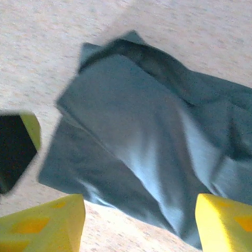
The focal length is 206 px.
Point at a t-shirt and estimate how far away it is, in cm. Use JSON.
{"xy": [168, 136], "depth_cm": 22.7}
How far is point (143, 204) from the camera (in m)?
0.281
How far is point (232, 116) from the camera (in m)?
0.231
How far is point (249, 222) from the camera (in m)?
0.071
